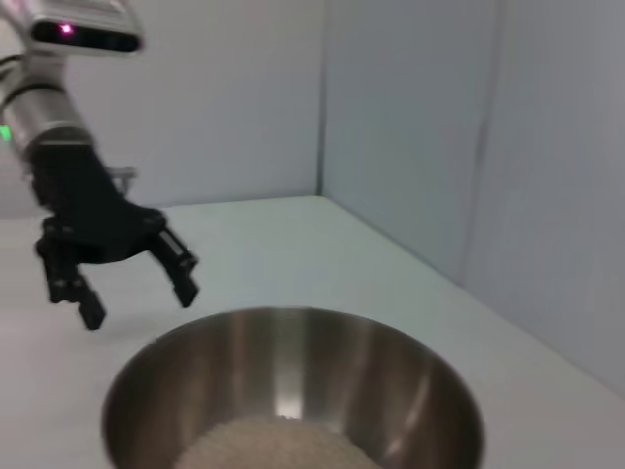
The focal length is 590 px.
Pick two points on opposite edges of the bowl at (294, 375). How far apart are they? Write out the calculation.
Physical size ≈ 22.6 cm
Edge pixels: (110, 387), (467, 387)
Apparent size = 467 - 110 = 357 px
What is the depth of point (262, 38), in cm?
91.9
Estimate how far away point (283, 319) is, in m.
0.473
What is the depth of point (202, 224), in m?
0.864
